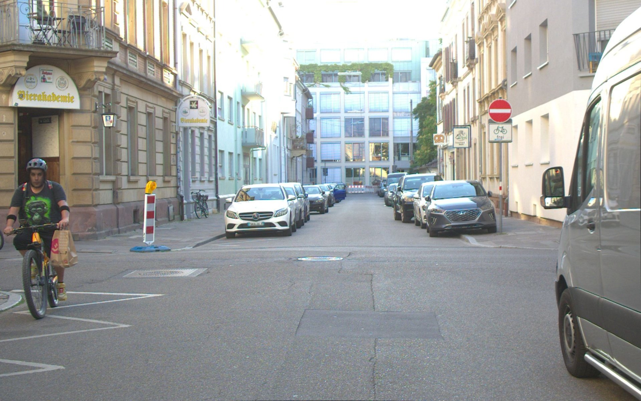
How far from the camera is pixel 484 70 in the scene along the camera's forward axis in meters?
52.0

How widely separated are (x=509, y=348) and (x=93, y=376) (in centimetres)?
380

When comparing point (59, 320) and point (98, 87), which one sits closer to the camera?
point (59, 320)

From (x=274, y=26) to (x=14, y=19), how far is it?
49233 mm

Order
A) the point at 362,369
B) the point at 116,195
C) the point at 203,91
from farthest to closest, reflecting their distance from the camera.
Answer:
the point at 203,91 > the point at 116,195 > the point at 362,369

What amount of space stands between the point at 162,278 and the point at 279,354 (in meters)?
7.59

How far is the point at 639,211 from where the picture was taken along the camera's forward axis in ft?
21.6

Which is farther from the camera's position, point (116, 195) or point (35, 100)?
point (116, 195)

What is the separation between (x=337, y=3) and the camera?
40948 millimetres

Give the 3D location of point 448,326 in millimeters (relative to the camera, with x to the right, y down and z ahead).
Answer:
(1311, 1299, 11525)

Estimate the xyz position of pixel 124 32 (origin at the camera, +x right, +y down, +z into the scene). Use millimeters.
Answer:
(-5144, -4312, 30398)

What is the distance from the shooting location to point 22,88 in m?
26.4

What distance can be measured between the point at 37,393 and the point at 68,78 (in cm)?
1989

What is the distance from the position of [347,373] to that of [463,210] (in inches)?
833

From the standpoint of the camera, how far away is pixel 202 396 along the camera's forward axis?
7755mm

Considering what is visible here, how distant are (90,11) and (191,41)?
14.5 metres

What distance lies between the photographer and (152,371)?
8.81 meters

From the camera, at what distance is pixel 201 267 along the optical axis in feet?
60.7

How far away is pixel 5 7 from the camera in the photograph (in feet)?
86.0

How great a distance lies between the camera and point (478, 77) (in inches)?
2259

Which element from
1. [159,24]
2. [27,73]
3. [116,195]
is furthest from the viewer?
[159,24]

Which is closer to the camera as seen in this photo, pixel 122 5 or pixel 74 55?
pixel 74 55

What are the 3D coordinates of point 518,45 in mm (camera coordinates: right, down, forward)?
(7003, -5244, 39950)
